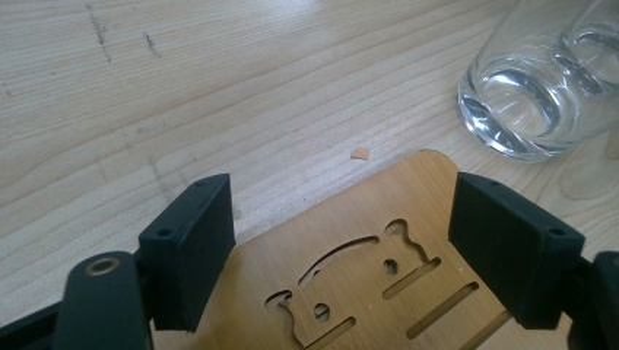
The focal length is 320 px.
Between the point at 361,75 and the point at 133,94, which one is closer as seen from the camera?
the point at 133,94

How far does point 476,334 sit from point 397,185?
63 millimetres

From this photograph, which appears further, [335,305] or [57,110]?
[57,110]

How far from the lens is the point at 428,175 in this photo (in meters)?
0.14

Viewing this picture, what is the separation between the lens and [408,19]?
19.6 centimetres

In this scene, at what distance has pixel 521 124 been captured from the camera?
166 millimetres

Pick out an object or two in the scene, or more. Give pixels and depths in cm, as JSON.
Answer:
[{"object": "cut-out wooden coaster", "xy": [365, 248], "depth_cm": 12.5}]

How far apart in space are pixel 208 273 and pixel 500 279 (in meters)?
0.07

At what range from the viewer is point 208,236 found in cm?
7.8

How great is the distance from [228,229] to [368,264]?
57 mm

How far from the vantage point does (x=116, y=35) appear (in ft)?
0.52

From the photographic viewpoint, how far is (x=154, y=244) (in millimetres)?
63

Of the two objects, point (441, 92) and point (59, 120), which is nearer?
point (59, 120)

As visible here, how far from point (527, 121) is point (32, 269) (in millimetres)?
230

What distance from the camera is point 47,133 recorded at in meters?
0.13

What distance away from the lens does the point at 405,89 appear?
171 millimetres

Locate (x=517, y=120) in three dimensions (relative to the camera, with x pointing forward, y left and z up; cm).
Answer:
(16.7, -11.0, 2.9)

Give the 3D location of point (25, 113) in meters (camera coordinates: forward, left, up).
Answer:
(0.136, 0.123, 0.027)
